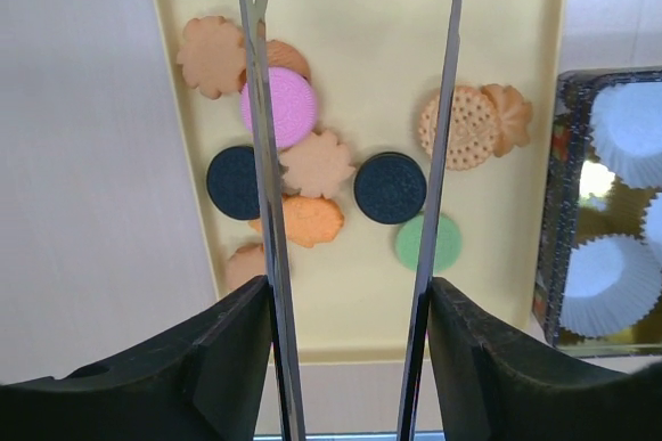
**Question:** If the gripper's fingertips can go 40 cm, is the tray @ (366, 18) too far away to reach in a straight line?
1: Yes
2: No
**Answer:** 2

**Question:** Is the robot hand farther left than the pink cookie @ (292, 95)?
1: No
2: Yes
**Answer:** 1

